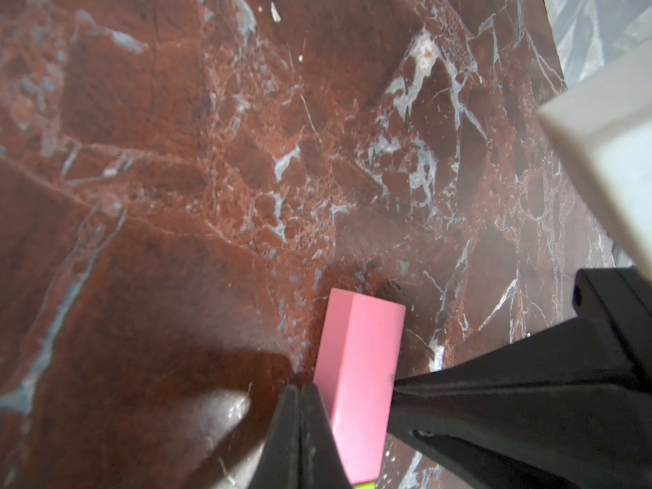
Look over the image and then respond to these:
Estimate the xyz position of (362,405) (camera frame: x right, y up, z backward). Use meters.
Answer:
(0.012, -0.054, -0.099)

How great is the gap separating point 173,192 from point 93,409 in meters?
0.06

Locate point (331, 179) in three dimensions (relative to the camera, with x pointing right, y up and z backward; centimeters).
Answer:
(0.1, 2.5, -11.1)

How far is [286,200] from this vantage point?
0.322 feet

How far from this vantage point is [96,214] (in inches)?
2.57

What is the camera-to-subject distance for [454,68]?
16.4 cm

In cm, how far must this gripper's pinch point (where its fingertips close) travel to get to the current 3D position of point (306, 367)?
1.1

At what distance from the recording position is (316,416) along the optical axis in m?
0.08

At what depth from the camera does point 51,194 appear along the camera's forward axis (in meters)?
0.06

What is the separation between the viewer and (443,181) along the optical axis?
157mm

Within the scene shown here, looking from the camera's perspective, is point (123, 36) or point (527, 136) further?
point (527, 136)

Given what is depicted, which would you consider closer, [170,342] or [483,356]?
[170,342]

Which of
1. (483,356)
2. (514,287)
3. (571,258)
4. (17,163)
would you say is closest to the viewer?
(17,163)

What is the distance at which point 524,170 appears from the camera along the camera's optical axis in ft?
0.71

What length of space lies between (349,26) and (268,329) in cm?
12.0

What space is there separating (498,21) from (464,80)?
65 mm

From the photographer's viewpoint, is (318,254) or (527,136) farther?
(527,136)

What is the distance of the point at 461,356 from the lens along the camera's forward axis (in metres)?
0.17

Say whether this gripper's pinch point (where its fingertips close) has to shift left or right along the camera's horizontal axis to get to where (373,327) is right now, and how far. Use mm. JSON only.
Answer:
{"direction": "right", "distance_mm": 26}

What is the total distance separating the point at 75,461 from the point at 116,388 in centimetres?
1.7

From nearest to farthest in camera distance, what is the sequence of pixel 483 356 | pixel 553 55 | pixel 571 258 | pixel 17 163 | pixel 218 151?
pixel 17 163 < pixel 218 151 < pixel 483 356 < pixel 553 55 < pixel 571 258

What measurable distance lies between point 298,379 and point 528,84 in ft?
0.85

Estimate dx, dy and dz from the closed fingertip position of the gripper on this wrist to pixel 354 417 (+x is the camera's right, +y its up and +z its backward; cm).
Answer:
(1.9, -0.6, -0.2)

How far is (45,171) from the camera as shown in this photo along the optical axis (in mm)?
59

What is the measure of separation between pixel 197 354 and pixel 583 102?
0.343 ft

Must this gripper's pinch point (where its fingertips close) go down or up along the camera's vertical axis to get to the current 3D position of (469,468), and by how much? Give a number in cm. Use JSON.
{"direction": "down", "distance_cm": 2.7}

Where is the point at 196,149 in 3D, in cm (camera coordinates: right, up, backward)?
(-4.0, 2.7, -8.0)
